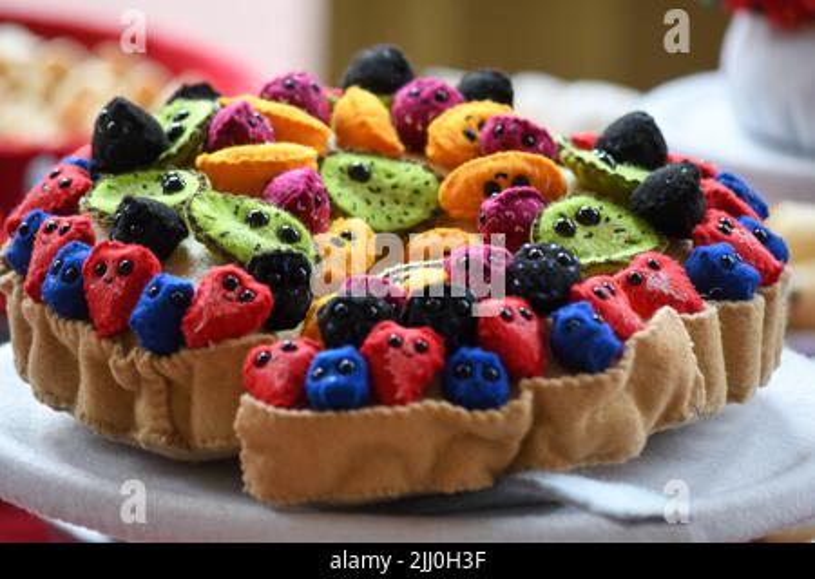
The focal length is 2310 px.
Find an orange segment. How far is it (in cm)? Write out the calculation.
Location: (498, 180)
Endpoints: (439, 194), (558, 169)
Size in pixels = sqrt((558 - 439)^2 + (194 - 169)^2) = 122 px
True size ≈ 4.5 cm
Distance = focal length * true size / size in pixels = 2310 * 4.5 / 122 = 85.2 cm
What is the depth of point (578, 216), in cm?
83.3
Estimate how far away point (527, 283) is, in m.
0.786
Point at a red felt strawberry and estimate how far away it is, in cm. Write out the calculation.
Location: (116, 283)
Endpoints: (100, 335), (129, 245)
Size in pixels = sqrt((129 - 100)^2 + (335 - 245)^2) = 95 px
True size ≈ 3.3 cm
Distance = focal length * true size / size in pixels = 2310 * 3.3 / 95 = 80.2 cm
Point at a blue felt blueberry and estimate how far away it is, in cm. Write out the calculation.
Location: (162, 313)
Endpoints: (153, 351), (172, 275)
Size in pixels = sqrt((172 - 153)^2 + (351 - 275)^2) = 78 px
True size ≈ 2.6 cm
Distance = focal length * true size / size in pixels = 2310 * 2.6 / 78 = 77.0 cm
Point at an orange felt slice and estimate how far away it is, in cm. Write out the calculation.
Location: (252, 165)
Endpoints: (203, 172), (316, 154)
Size in pixels = sqrt((316 - 203)^2 + (172 - 154)^2) = 114 px
True size ≈ 4.2 cm
Distance = focal length * true size / size in pixels = 2310 * 4.2 / 114 = 85.1 cm
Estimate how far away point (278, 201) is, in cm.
83.6
